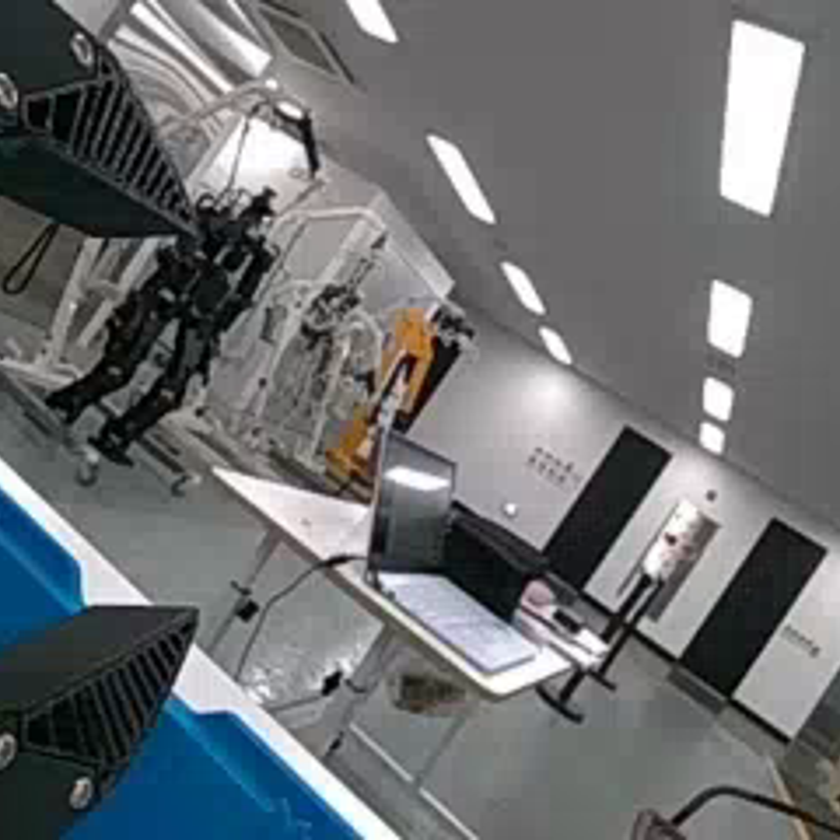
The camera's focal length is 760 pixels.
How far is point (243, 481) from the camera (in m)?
1.30
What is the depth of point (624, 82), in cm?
348.6
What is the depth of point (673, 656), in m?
7.62
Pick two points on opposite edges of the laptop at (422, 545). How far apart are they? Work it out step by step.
Real span ≈ 36.3 cm
Endpoints: (380, 452), (480, 671)
Apparent span = √((480 − 380)² + (671 − 452)²) = 241 px
